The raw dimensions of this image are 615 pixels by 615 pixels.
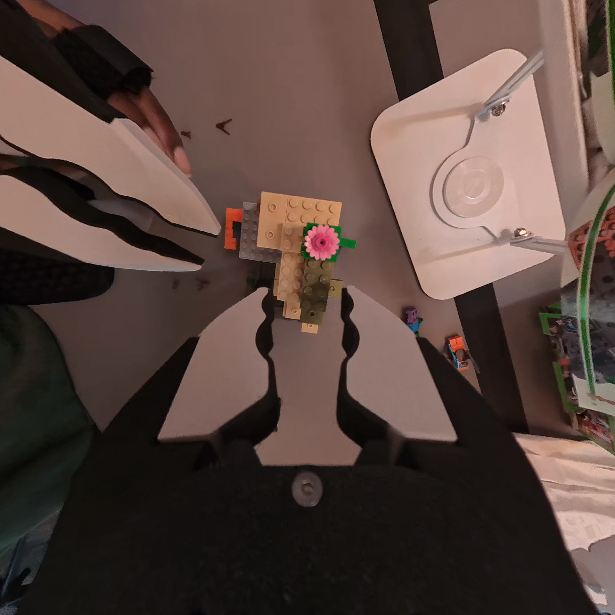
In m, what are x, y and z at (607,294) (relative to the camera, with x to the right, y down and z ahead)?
(0.139, -0.006, 0.119)

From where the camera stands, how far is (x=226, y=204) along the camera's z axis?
31.5 cm

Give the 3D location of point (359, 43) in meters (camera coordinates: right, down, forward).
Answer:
(0.053, -0.273, 0.267)

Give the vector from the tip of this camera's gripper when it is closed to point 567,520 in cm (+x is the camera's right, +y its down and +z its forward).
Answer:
(35.4, 30.0, 20.8)

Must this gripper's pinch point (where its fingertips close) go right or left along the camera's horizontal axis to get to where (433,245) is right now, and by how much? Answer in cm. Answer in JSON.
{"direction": "right", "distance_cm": 15.1}

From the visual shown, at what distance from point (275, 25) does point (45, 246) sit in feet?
1.029

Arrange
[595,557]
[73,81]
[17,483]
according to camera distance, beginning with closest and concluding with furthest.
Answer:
[73,81], [17,483], [595,557]

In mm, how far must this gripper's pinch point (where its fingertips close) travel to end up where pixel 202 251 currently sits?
239

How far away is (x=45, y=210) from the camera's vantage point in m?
0.113

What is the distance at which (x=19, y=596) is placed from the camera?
1.485 meters

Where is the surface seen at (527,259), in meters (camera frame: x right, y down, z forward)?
(0.262, -0.057, 0.307)

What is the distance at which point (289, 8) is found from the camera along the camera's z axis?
26.3cm

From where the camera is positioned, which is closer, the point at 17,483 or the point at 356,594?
the point at 356,594

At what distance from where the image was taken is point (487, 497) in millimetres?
52

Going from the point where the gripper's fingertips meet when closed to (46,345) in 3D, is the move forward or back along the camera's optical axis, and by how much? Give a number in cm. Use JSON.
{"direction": "forward", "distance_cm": 21.7}

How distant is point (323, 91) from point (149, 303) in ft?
1.100

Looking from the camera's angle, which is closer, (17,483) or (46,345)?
(17,483)

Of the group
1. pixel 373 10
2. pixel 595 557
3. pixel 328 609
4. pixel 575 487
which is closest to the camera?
pixel 328 609

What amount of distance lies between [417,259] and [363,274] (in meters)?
0.066

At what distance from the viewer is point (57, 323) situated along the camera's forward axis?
0.369m

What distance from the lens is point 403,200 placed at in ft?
0.980

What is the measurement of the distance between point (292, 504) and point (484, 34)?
0.416m

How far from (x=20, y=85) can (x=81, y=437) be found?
1.546ft

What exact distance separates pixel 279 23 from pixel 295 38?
0.068ft

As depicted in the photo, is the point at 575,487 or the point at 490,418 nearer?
the point at 490,418

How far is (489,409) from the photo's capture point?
0.068 meters

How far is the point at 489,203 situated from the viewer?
0.941 feet
